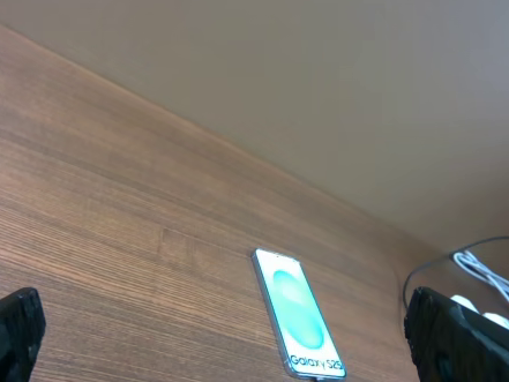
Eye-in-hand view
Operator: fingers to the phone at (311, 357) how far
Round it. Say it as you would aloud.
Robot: Twelve inches
